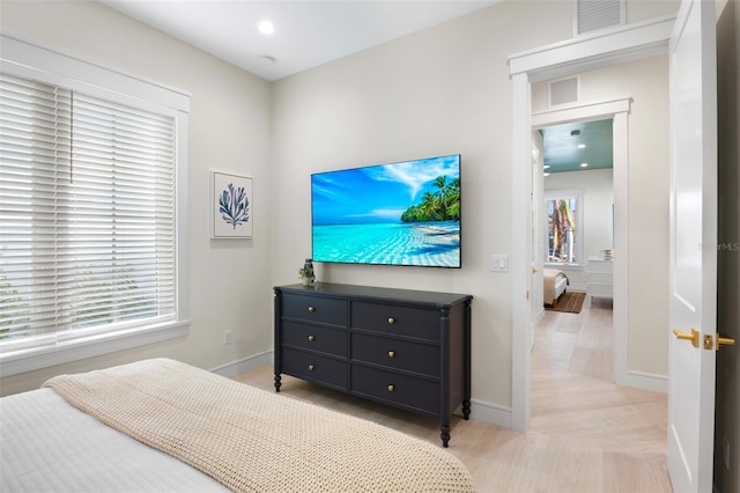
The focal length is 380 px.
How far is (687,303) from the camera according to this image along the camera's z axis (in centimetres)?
159

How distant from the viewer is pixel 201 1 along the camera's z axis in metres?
2.53

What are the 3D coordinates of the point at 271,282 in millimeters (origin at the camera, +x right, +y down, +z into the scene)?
(-1008, 371, 3848)

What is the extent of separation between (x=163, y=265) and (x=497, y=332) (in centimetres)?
258

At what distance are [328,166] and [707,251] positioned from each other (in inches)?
106

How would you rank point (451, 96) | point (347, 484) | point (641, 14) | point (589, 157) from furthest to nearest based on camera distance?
point (589, 157) > point (451, 96) > point (641, 14) > point (347, 484)

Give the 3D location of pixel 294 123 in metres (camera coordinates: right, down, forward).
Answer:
(-0.73, -1.19, 3.65)

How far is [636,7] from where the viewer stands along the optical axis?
2.14m

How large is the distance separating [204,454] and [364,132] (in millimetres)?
2657

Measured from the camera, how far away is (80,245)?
8.13 ft

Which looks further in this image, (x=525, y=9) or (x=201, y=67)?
(x=201, y=67)

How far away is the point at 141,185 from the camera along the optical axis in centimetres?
283

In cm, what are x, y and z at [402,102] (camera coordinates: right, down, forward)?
(26, -114, 298)

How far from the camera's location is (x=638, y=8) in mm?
2135

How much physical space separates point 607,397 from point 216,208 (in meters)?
3.57

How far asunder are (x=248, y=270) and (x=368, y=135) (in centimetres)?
169

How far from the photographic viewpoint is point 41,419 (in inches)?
52.4

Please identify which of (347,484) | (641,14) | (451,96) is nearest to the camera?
(347,484)

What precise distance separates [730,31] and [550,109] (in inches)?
85.6

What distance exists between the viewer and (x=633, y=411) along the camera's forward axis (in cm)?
275

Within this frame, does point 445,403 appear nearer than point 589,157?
Yes

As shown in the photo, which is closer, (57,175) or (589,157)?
(57,175)

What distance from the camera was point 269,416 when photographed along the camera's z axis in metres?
1.32
